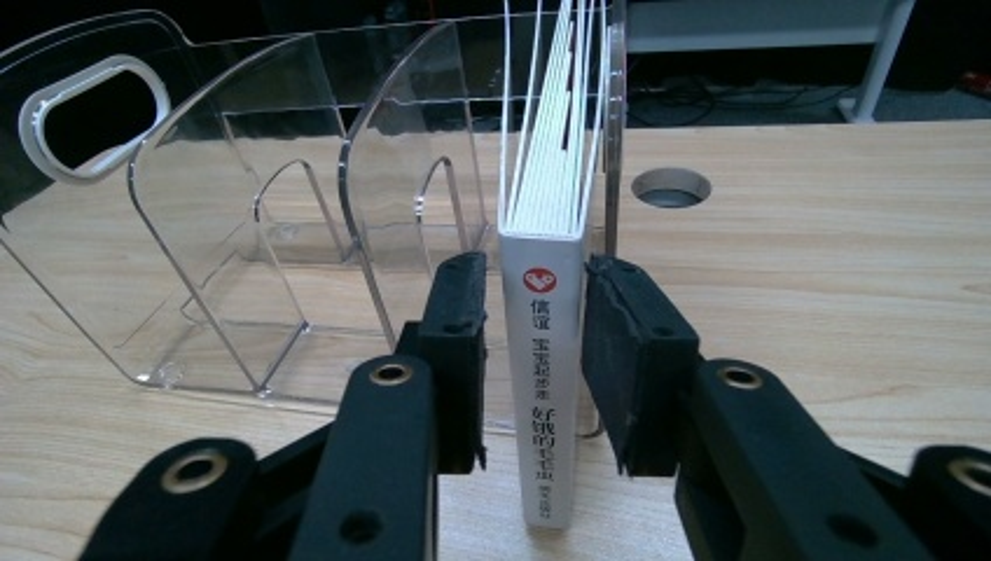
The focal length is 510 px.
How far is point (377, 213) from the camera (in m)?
0.17
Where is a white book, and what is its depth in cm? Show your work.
Position in the image: (545, 195)
Endpoints: (502, 258), (583, 264)
Size in the image = √((583 − 502)² + (264 − 258)²) = 81 px
Physical size ≈ 1.5 cm
Distance from the camera = focal length × physical size ÷ size in the image = 510 × 1.5 ÷ 81 = 9.4 cm
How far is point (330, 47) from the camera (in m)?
0.26
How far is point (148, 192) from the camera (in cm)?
17.5
